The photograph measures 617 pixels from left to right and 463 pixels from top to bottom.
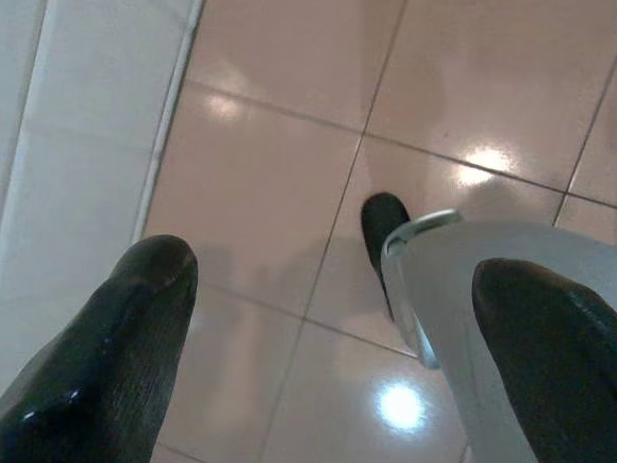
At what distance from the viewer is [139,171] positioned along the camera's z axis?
635mm

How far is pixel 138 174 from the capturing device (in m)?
0.634

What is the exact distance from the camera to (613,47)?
56.2 cm

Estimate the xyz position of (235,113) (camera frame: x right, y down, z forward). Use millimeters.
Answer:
(-109, -177, 653)

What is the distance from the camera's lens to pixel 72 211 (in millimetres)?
508

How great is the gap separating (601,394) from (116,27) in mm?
548

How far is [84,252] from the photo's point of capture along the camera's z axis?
0.557 m

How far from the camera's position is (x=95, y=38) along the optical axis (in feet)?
1.487

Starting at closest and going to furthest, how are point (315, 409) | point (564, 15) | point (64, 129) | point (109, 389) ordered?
point (109, 389)
point (64, 129)
point (564, 15)
point (315, 409)

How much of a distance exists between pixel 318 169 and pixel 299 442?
433 millimetres

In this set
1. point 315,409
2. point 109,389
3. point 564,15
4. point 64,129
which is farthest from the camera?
point 315,409

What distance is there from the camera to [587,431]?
65mm

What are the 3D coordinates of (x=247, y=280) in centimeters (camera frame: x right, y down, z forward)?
(-9.6, 7.6, 67.8)

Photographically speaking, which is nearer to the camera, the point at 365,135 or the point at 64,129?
the point at 64,129

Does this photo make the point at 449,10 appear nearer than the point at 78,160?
No

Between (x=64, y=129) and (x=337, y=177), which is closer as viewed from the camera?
(x=64, y=129)

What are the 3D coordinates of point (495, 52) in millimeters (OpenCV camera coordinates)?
(251, -240, 585)

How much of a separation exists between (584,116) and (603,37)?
10.0cm

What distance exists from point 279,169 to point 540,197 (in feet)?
1.211

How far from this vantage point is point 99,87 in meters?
0.481

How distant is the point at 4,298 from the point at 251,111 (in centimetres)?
39.4

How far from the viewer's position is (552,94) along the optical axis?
578 mm

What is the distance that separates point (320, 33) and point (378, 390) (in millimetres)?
534
